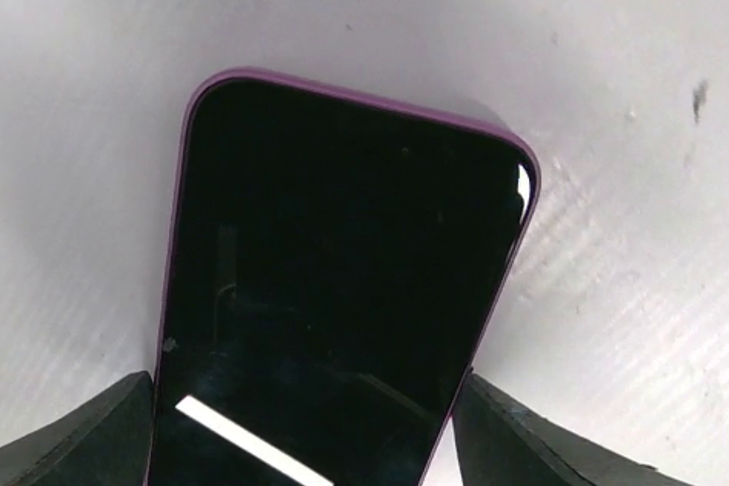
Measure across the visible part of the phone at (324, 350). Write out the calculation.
Real span ≈ 6.9 cm
Edges: (164, 314), (461, 382)
Span in pixels = sqrt((461 - 164)^2 + (382 - 314)^2) = 305 px
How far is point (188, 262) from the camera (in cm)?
12.9
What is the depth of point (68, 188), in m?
0.13
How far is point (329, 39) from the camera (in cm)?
11.4
